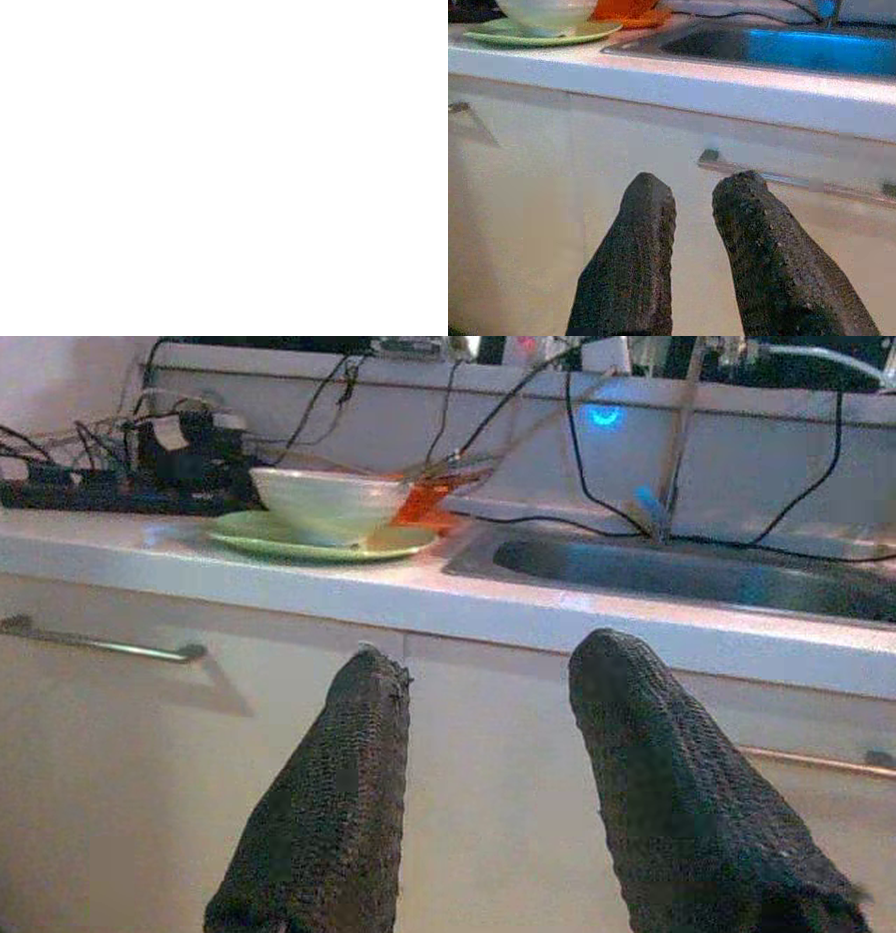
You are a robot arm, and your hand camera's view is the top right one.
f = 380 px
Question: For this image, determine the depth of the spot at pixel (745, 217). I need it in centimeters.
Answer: 8.4 centimeters

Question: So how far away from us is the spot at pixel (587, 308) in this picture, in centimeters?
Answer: 6.3 centimeters

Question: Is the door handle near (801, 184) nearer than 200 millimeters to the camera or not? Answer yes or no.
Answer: no

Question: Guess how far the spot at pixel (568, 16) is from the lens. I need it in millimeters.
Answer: 515 millimeters

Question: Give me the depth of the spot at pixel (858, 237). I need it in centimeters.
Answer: 37.0 centimeters

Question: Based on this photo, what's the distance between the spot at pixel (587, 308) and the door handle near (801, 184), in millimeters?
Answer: 315 millimeters

